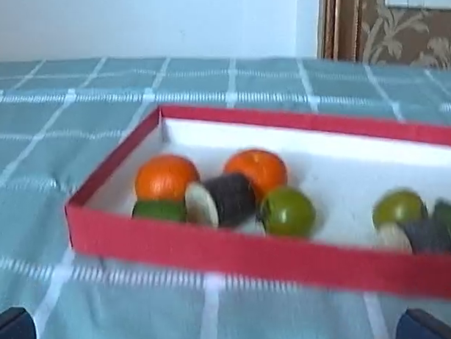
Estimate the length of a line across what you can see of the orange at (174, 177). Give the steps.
Actual size: about 4.2 cm
Endpoints: (135, 177), (199, 177)
Size in the image = 199 - 135 = 64 px
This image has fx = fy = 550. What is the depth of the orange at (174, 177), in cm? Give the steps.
Depth = focal length * actual size / size in the image = 550 * 4.2 / 64 = 36.1 cm
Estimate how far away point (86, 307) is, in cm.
28.3
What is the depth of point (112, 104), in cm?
57.2
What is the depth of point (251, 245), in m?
0.290
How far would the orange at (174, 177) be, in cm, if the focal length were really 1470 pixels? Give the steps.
Depth = focal length * actual size / size in the image = 1470 * 4.2 / 64 = 96.5 cm
